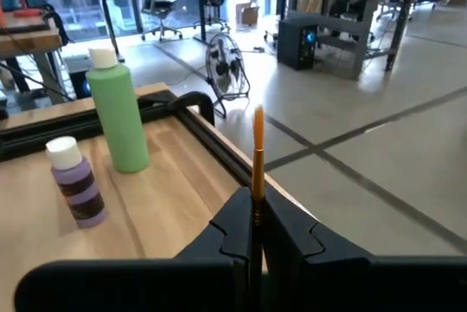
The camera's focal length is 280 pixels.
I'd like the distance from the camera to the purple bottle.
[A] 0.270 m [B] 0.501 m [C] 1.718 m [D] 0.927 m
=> A
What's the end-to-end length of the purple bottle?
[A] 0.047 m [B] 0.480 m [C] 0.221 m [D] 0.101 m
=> D
